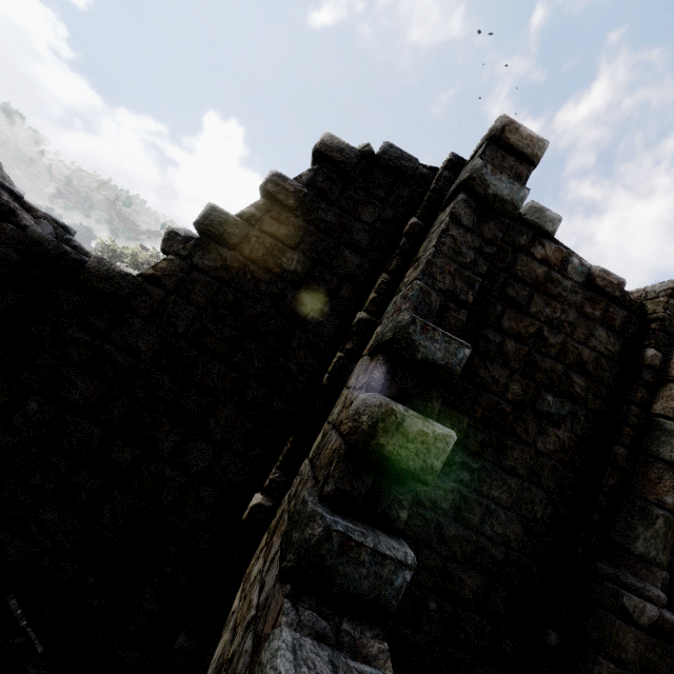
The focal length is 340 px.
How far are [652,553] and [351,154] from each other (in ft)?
22.7

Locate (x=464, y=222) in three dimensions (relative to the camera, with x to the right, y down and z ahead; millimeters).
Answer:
(1580, -1411, 4160)

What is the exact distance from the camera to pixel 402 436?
267 cm

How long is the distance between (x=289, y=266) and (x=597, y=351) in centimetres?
512

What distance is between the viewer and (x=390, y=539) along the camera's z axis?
2.52 meters

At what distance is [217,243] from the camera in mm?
4766

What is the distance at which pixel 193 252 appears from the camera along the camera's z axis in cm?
470

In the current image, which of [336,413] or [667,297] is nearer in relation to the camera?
[336,413]

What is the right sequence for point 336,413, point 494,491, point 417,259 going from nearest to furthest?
1. point 336,413
2. point 417,259
3. point 494,491

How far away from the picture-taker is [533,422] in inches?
201

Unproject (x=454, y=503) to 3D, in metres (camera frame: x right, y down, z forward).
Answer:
(1.66, 2.35, 4.75)

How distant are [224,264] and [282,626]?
13.5ft

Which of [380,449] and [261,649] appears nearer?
[261,649]

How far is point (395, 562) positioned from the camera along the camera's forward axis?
7.63 feet

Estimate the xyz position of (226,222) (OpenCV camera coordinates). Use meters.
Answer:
(-1.54, -1.60, 4.72)

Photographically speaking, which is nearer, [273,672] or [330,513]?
[273,672]

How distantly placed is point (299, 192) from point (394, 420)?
148 inches

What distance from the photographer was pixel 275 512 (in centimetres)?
411

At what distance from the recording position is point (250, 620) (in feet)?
8.44

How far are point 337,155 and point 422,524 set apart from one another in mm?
5519

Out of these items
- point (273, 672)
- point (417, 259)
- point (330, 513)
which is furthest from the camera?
point (417, 259)

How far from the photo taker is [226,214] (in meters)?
4.74

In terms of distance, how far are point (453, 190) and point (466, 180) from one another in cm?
29
